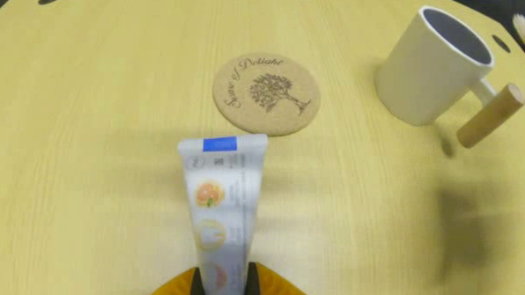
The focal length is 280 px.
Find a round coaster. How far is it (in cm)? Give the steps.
Position in the image: (264, 88)
Opposite edges: (213, 86), (319, 102)
Apparent size = √((319 - 213)² + (102 - 86)²) = 107 px
Real size ≈ 10.2 cm
Distance = focal length × real size / apparent size = 280 × 10.2 / 107 = 26.7 cm
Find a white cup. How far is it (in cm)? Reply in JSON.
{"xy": [437, 66], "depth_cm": 16.8}
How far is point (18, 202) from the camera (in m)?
0.201
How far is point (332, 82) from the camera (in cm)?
26.8
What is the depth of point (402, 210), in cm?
20.4
